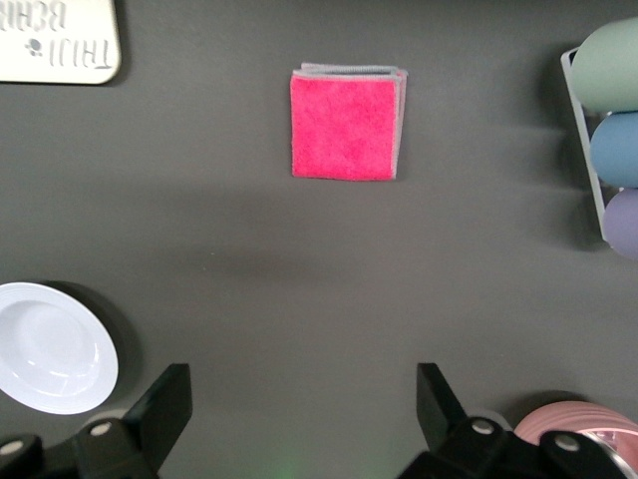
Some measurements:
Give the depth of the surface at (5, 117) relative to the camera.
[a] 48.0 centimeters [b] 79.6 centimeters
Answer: a
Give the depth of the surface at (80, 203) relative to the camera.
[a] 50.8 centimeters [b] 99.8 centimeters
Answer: a
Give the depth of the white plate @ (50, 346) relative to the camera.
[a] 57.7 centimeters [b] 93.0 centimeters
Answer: a
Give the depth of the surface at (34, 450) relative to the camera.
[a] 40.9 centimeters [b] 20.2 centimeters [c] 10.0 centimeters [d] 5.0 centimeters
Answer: c
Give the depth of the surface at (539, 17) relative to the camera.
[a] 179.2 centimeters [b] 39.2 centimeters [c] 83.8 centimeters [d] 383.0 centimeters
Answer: b
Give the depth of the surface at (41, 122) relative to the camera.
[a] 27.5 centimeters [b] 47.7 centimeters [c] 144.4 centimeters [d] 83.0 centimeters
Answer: b
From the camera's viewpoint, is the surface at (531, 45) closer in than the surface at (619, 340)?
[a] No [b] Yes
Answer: b
